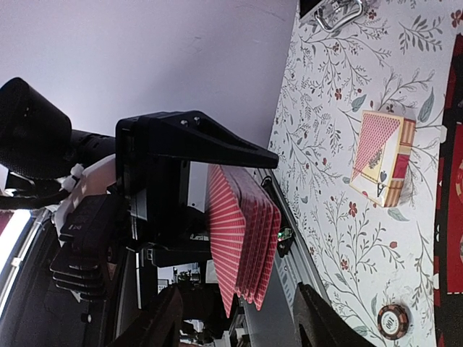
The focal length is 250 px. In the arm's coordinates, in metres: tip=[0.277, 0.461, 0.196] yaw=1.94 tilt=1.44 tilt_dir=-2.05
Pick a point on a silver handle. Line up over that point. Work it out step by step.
Silver handle: pixel (319, 14)
Where the gripper would land: (236, 298)
Error right in the image ≈ -0.056 m (measured parallel to the ground, though from here the point appears right of the landing spot)
Error up in the image ≈ 0.353 m
Image right, in the arm's axes = (cos(yaw), sin(yaw)) = (cos(1.94), sin(1.94)) = (-0.361, 0.933)
Image up, in the arm's axes = (-sin(yaw), cos(yaw)) = (-0.933, -0.361)
Move = error right * image right + error up * image up = -0.056 * (-0.361, 0.933) + 0.353 * (-0.933, -0.361) = (-0.309, -0.180) m
Goal = tip + move = (0.277, 0.461) + (-0.309, -0.180) = (-0.032, 0.281) m
Length of the move = sqrt((-0.309)^2 + (-0.180)^2) = 0.358 m
Lined up before the move (within 0.02 m)? 0.358 >= 0.02, so no
